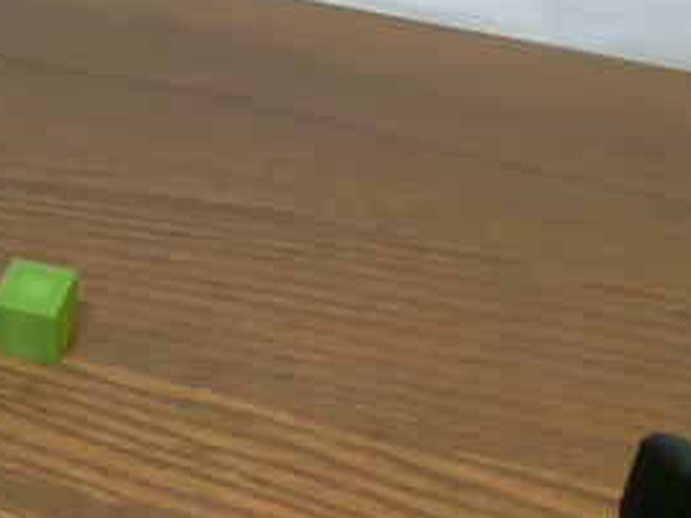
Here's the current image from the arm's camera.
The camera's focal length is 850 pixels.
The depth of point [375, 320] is 37.3 centimetres.
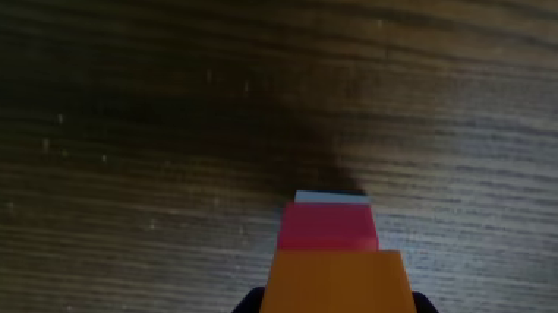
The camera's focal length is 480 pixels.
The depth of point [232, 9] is 15.9 centimetres.
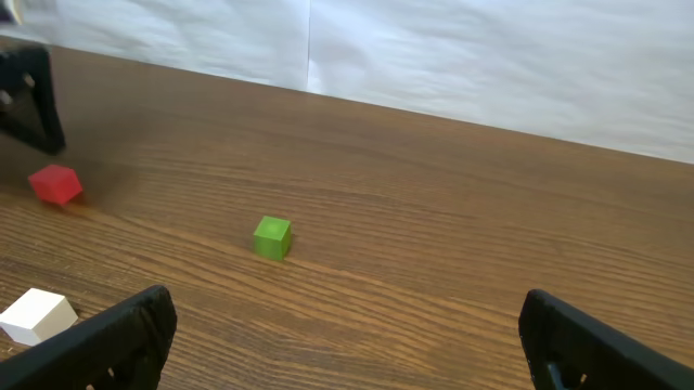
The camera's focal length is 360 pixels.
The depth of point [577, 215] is 43.0 centimetres.
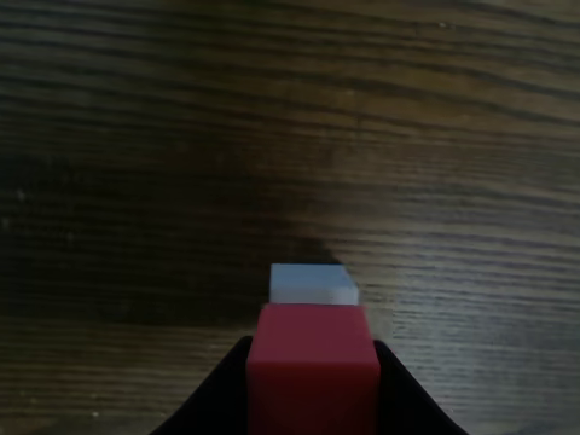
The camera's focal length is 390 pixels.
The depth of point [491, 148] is 13.8 centimetres.
